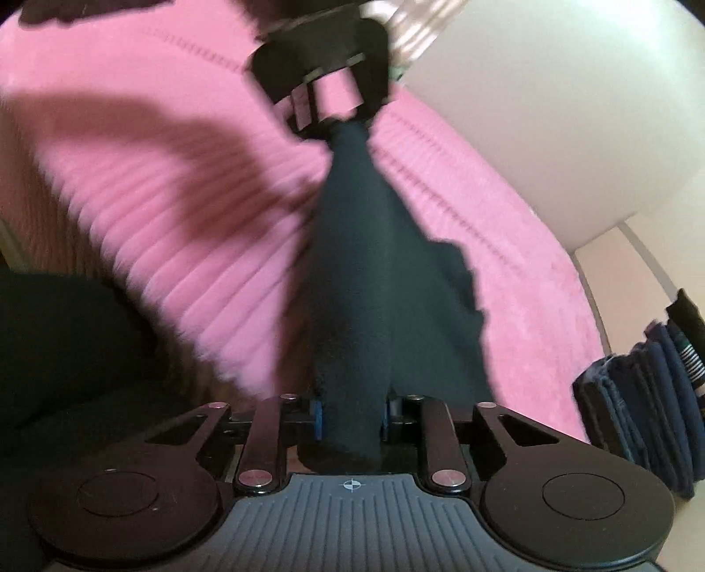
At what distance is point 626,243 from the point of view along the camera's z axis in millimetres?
1050

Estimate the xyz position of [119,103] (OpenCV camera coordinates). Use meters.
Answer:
(-0.267, -0.227, 0.261)

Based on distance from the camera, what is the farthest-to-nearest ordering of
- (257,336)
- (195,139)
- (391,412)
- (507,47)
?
(507,47)
(195,139)
(257,336)
(391,412)

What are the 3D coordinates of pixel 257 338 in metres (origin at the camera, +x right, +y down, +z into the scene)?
(-0.061, 0.027, 0.214)

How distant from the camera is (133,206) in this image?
0.700 feet

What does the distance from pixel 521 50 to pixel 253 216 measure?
1495 millimetres

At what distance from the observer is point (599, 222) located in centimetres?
126.4

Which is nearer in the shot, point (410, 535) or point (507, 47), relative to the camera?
point (410, 535)

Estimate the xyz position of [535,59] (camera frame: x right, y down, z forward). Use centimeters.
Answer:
(82.3, -104.9, 96.8)

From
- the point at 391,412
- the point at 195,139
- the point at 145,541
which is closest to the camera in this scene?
the point at 145,541

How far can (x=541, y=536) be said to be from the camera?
0.117ft

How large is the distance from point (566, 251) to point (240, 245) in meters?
1.707

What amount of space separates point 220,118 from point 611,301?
1336 mm

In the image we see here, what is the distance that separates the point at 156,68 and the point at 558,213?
5.506ft

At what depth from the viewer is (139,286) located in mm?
194

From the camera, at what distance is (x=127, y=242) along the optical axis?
0.196 metres

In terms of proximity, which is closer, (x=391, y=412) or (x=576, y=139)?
(x=391, y=412)

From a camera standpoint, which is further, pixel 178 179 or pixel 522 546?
pixel 178 179

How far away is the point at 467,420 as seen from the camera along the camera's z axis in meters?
0.084

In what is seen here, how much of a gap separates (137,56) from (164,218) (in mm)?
390

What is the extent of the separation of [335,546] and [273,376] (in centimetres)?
17.1

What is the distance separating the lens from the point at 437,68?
3.978 feet

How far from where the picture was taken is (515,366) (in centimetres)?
42.0
